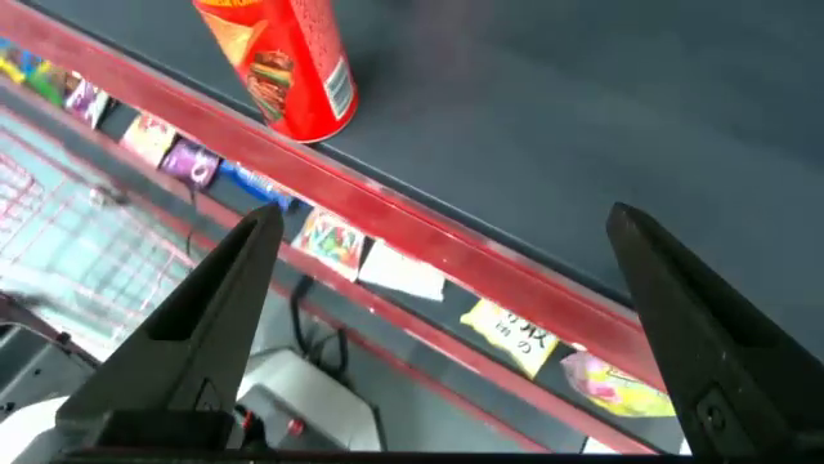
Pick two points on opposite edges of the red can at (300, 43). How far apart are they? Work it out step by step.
Real size ≈ 5.9 cm
Opposite edges: (242, 80), (334, 23)
Size in pixels = sqrt((334 - 242)^2 + (80 - 23)^2) = 108 px
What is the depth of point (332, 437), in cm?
88.0
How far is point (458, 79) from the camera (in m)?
0.293
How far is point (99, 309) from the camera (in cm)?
131.2
